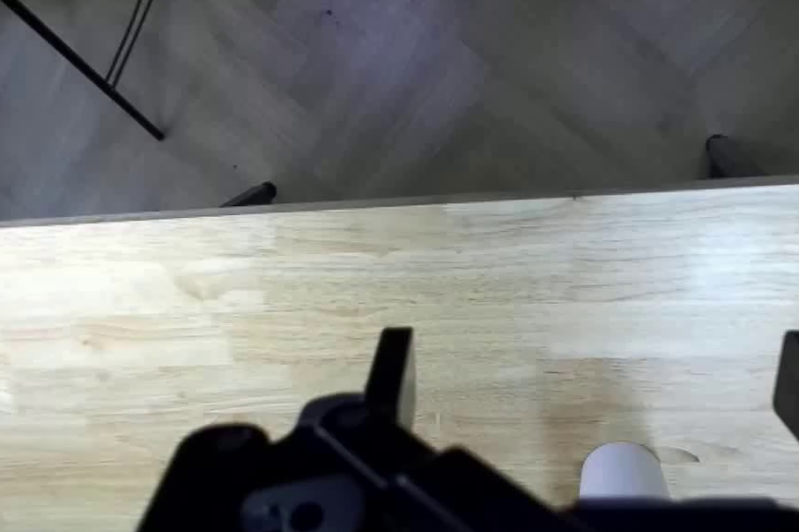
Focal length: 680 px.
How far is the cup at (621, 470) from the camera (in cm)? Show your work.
Actual size ≈ 6.6 cm
Endpoints: (581, 470), (661, 470)
Apparent size = 661 − 581 = 80 px
Distance from the camera = focal length × actual size / apparent size = 680 × 6.6 / 80 = 56.1 cm
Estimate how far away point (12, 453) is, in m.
0.695
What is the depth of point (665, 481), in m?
0.564
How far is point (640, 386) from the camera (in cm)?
56.4
